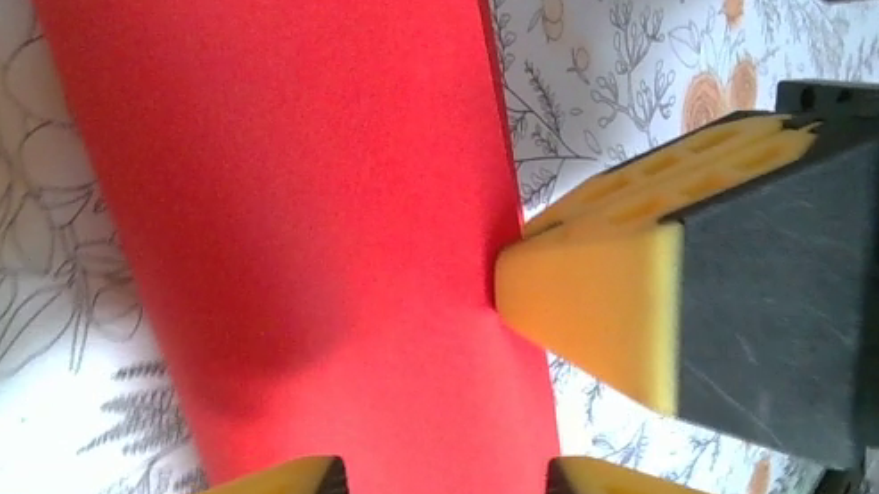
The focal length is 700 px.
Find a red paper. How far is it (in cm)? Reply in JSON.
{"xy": [259, 13], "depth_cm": 10.5}
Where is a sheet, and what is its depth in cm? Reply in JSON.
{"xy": [22, 423], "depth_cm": 10.9}
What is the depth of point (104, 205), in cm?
11.5
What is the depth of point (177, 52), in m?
0.101
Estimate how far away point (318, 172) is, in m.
0.114
